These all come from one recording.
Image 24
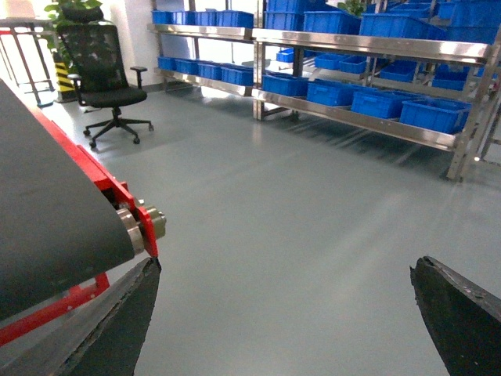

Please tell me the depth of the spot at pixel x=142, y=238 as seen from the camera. 1.7 ft
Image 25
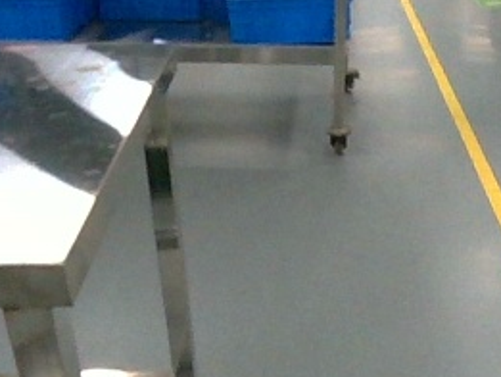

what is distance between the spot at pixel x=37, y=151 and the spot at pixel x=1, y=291 0.8 ft
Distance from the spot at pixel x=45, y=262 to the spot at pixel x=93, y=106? 1.2 ft
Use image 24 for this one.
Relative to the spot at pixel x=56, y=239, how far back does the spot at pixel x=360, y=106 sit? 6.6 ft
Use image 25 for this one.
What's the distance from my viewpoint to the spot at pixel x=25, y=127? 2.8 ft
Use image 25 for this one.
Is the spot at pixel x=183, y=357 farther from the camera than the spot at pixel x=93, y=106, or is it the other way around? the spot at pixel x=183, y=357
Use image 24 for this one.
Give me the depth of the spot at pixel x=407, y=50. 6.7 ft
